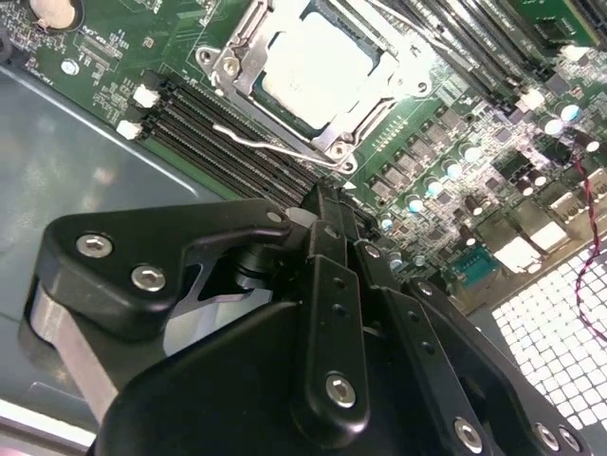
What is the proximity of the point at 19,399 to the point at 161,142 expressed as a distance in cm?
14.4

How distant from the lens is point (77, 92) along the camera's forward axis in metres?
0.195

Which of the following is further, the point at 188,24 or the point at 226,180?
the point at 226,180

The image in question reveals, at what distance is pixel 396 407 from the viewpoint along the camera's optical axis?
0.238 ft

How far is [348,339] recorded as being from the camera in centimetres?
7.5

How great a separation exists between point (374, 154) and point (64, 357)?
176mm

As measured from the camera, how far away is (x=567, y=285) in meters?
0.195

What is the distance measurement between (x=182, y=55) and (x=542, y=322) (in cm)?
22.9

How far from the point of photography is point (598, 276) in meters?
0.185

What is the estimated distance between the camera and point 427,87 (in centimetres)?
18.9

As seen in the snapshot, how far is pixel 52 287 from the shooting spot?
0.067 m

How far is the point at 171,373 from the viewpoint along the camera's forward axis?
0.059m

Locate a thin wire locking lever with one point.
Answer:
(258, 144)

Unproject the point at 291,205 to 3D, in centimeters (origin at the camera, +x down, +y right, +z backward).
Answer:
(-1.2, -0.6, -22.8)

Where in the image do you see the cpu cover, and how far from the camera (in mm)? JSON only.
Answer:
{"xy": [238, 57], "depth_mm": 180}

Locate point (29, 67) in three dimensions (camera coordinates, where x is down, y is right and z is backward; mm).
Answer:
(-81, -138, -189)

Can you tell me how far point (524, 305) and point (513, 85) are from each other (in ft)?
0.388

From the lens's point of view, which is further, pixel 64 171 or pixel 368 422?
pixel 64 171
